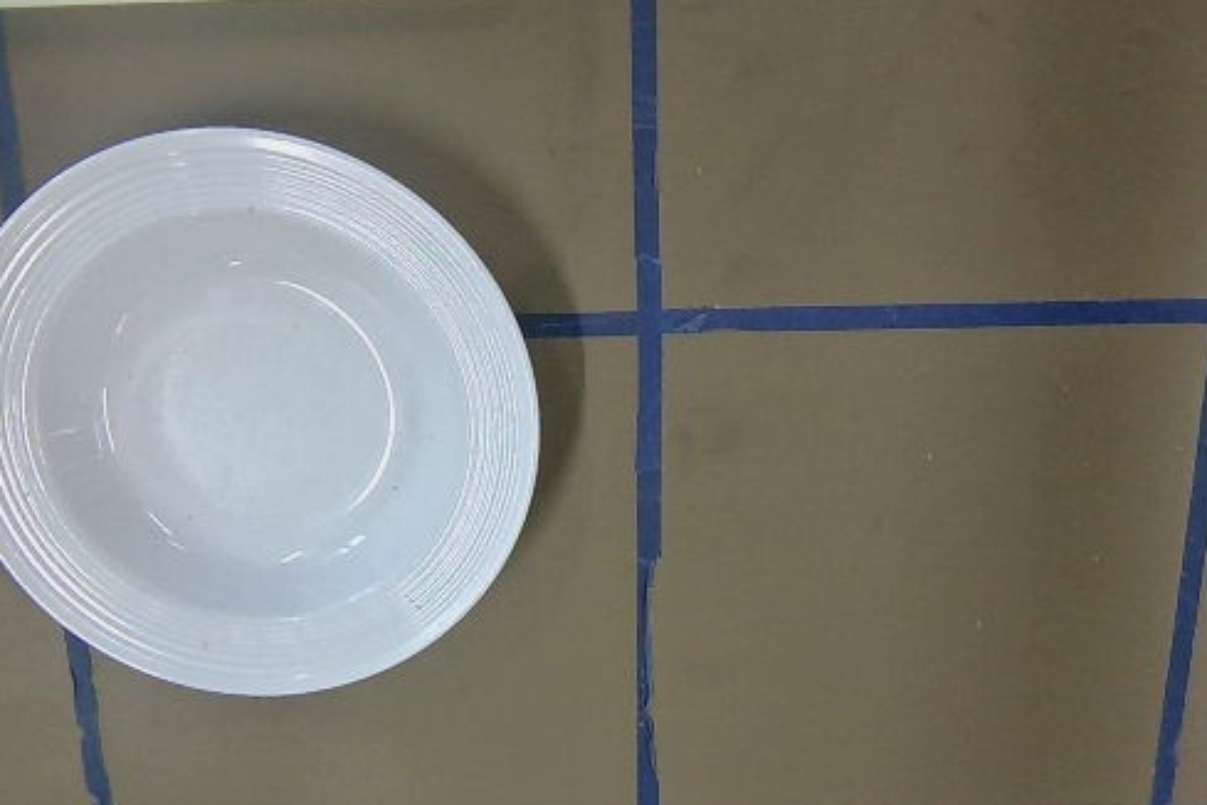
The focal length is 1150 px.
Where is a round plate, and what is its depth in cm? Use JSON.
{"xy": [245, 413], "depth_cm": 46.1}
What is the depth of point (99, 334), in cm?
43.8
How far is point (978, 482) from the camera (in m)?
0.488
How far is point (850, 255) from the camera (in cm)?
46.0
